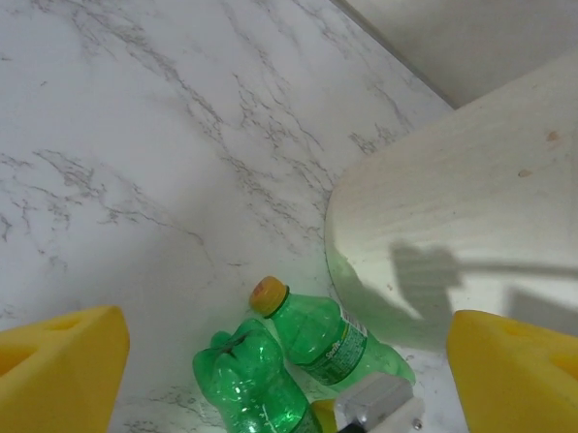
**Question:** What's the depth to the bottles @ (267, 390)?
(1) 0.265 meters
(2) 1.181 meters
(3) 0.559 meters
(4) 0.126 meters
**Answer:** (1)

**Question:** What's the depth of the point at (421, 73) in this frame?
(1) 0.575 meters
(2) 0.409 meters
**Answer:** (1)

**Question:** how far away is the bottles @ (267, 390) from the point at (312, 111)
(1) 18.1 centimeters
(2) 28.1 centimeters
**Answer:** (2)

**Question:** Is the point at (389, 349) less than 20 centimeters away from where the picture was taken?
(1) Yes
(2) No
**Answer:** (2)

